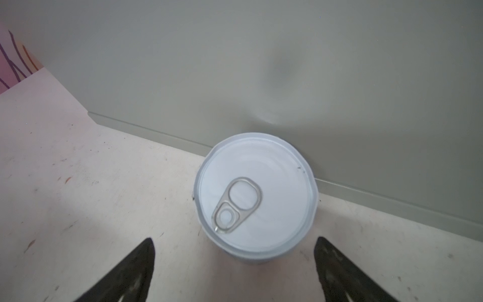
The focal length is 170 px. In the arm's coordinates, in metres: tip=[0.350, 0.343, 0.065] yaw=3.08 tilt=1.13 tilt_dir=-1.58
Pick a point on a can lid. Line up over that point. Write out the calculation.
Can lid: pixel (255, 193)
Going straight down, the gripper lands at: (229, 246)
Gap right in the picture ~ 0.017 m
Gap up in the picture ~ 0.025 m
Picture right, in the arm's axes = (cos(yaw), sin(yaw)) = (cos(3.08), sin(3.08)) = (-0.998, 0.062)
Picture up, in the arm's axes = (-sin(yaw), cos(yaw)) = (-0.062, -0.998)
Move = gap right * picture right + gap up * picture up = 0.017 * (-0.998, 0.062) + 0.025 * (-0.062, -0.998) = (-0.019, -0.024) m
Goal = tip + move = (0.350, 0.343) + (-0.019, -0.024) = (0.331, 0.319) m
Distance to move = sqrt((-0.019)**2 + (-0.024)**2) = 0.031 m
Lined up before moving (within 0.02 m)? 0.031 >= 0.02, so no
